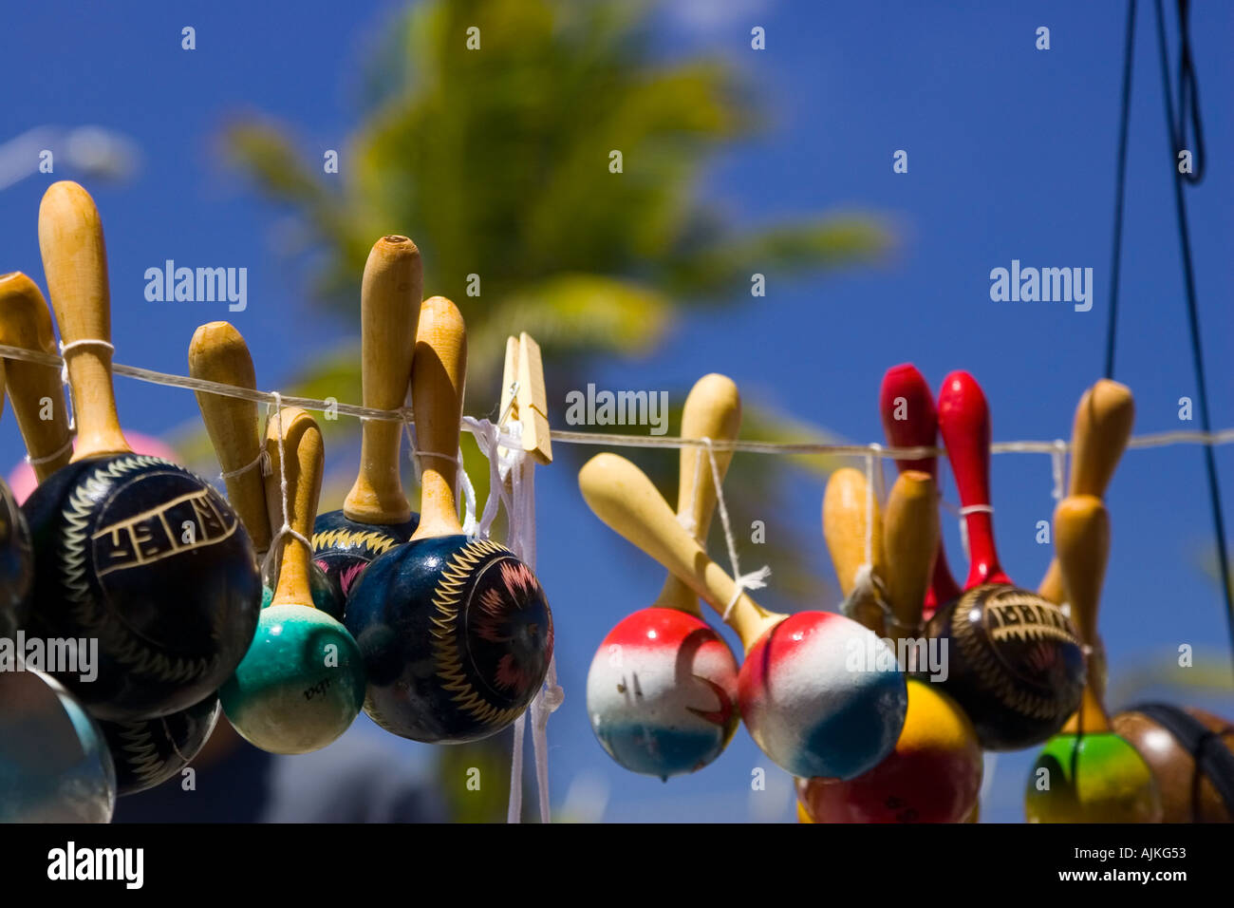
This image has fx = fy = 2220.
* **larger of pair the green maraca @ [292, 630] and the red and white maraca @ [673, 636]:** the red and white maraca
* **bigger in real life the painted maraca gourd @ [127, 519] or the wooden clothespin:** the painted maraca gourd
